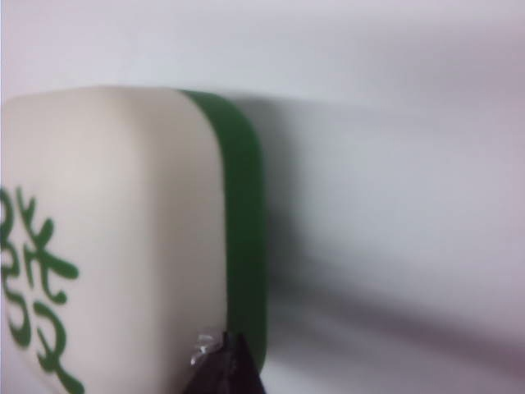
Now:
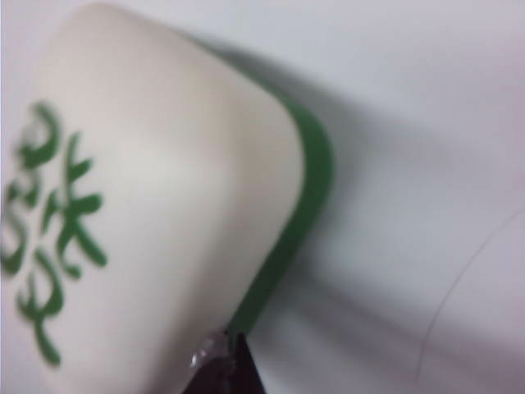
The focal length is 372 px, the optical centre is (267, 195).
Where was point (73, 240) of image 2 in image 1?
moved
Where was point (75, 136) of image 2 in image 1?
moved
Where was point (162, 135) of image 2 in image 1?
out of view
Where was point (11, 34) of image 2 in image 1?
out of view
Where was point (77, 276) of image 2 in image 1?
moved
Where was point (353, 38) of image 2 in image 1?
out of view
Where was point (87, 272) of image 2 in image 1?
moved
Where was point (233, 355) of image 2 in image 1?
on the gripper
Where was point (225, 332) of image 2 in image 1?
on the gripper
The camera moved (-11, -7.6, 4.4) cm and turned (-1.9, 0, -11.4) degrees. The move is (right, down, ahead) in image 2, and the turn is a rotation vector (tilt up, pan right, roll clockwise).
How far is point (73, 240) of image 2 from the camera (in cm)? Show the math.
Same point in image 1: it moved, so can't triangulate
Depth by eye ≈ 9.0 cm
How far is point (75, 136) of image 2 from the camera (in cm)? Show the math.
Same point in image 1: it moved, so can't triangulate
Depth by eye ≈ 9.0 cm
